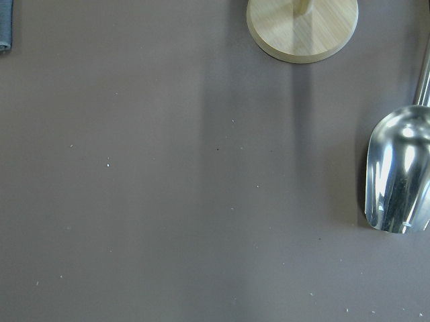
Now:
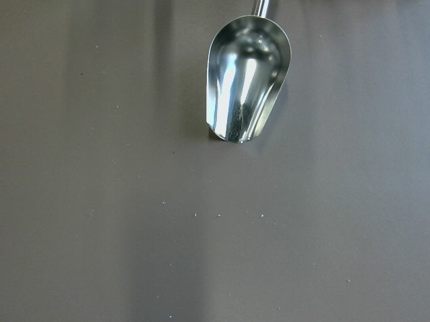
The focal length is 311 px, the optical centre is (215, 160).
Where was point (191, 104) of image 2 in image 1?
[337, 187]
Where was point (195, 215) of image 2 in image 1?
[346, 309]
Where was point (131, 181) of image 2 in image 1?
[275, 268]
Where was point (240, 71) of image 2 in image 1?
[399, 157]
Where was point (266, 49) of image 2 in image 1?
[426, 137]
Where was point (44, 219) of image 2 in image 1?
[183, 304]
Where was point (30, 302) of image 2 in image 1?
out of view
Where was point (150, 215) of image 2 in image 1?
[298, 306]
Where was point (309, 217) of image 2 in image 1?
out of view
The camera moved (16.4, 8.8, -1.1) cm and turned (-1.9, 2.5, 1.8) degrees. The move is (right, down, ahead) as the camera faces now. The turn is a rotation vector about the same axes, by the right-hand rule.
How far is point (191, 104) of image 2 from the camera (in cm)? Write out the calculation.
Same point in image 1: (337, 187)
Lens distortion: small
Corrected for the turn = (337, 187) rotated by (1.9, -2.5, -1.8) degrees = (322, 173)
Parallax in x = 322 - 191 = 131 px
Pixels from centre = 322 - 215 = 107 px
Depth = (focal length * move right - pixels from centre * move ahead) / parallax = (311 * 16.4 - 107 * (-1.1)) / 131 = (5100.4 - (-117.7)) / 131 = 5218.1 / 131 = 39.8 cm
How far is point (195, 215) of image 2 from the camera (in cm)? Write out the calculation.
Same point in image 1: (346, 309)
Lens distortion: small
Corrected for the turn = (346, 309) rotated by (1.9, -2.5, -1.8) degrees = (333, 290)
Parallax in x = 333 - 195 = 138 px
Pixels from centre = 333 - 215 = 118 px
Depth = (focal length * move right - pixels from centre * move ahead) / parallax = (311 * 16.4 - 118 * (-1.1)) / 138 = (5100.4 - (-129.8)) / 138 = 5230.2 / 138 = 37.9 cm
